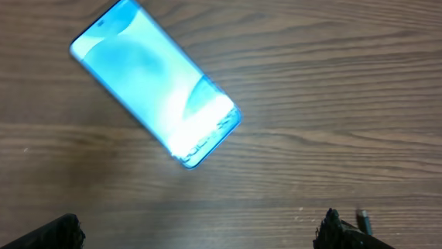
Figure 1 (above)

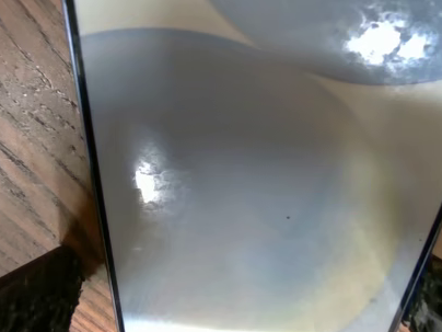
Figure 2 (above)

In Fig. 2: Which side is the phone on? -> right
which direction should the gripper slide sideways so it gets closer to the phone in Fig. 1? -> left
